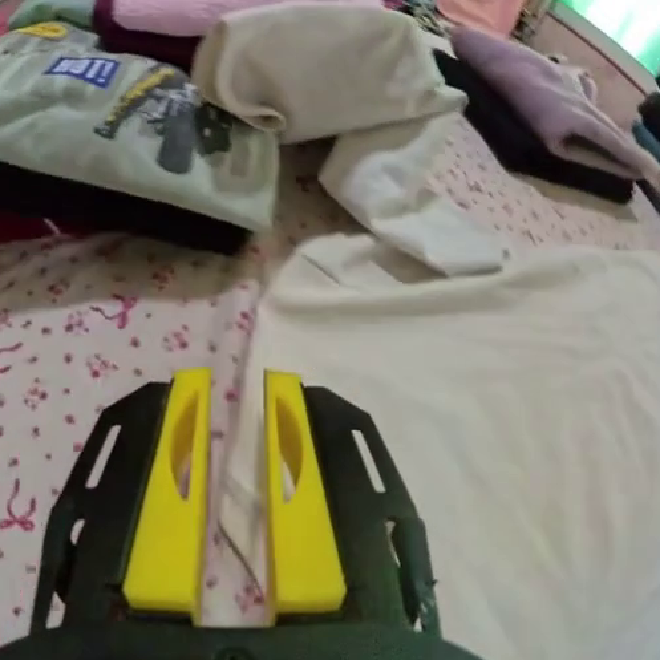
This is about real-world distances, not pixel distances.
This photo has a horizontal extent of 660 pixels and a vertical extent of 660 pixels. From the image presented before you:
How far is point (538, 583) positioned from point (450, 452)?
0.124m

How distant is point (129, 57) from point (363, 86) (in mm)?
157

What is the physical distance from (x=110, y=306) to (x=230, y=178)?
0.367 ft

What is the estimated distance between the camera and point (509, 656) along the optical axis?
0.183 metres

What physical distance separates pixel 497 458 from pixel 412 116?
255 millimetres

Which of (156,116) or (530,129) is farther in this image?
(530,129)

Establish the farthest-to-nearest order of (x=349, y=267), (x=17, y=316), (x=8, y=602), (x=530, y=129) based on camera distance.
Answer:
(x=530, y=129)
(x=349, y=267)
(x=17, y=316)
(x=8, y=602)

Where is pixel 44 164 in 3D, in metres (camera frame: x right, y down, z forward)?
(-0.147, -0.097, 0.152)

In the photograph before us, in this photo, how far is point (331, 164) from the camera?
275mm

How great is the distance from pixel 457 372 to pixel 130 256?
0.248m

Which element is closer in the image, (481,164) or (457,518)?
(457,518)

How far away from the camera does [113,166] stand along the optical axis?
0.555ft

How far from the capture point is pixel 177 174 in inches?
7.43

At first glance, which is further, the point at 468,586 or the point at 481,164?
the point at 481,164

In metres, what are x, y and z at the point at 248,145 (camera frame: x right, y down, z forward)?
(-0.047, -0.121, 0.225)

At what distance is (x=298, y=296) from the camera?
25.0 cm

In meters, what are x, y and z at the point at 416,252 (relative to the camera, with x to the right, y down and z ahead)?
(0.068, -0.060, 0.290)

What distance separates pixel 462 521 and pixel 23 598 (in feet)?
0.883

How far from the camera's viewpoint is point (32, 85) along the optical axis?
135 millimetres

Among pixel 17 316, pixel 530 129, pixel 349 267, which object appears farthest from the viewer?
pixel 530 129

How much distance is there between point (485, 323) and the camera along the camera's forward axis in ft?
0.989

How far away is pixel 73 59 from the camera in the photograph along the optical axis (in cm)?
15.7

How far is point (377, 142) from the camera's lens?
273mm
